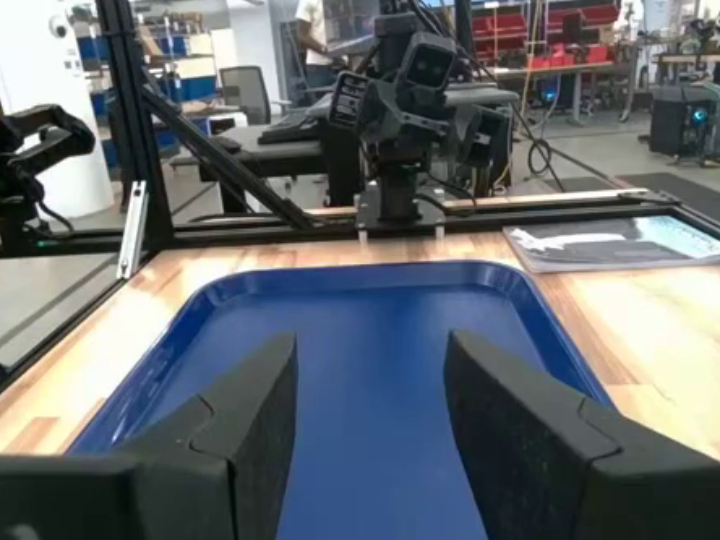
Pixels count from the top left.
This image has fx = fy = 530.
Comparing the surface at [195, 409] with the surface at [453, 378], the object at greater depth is the surface at [453, 378].
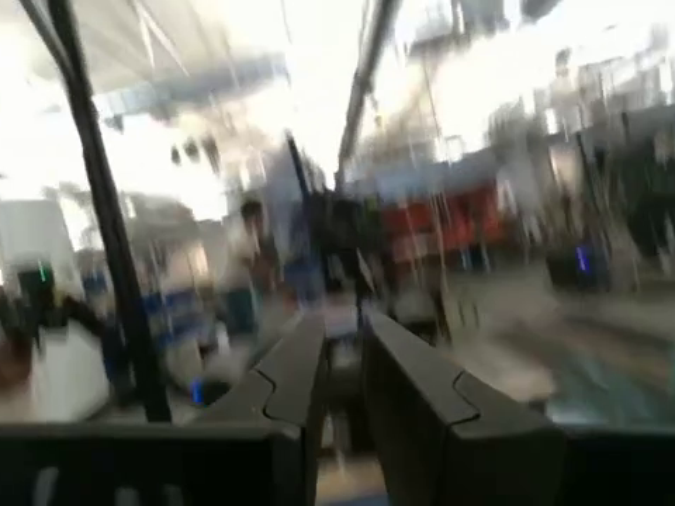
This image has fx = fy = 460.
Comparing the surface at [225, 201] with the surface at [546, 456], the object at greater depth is the surface at [225, 201].
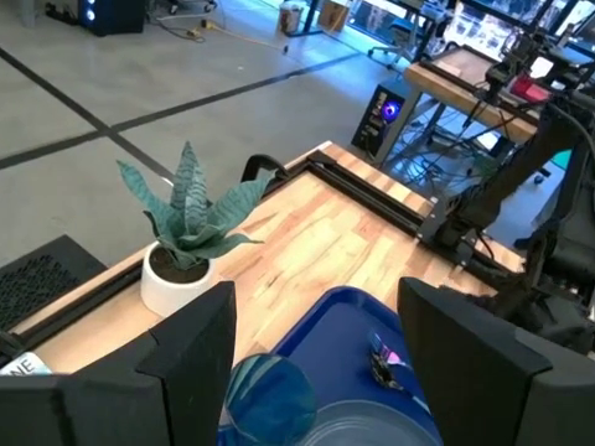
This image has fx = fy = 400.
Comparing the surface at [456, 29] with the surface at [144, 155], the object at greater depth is the surface at [456, 29].
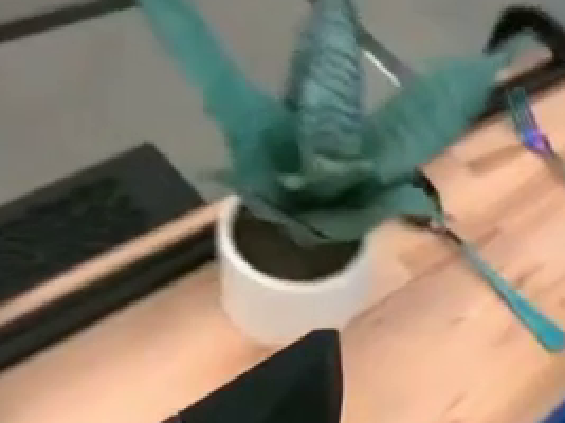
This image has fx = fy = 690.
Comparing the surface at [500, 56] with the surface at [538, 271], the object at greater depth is the surface at [538, 271].
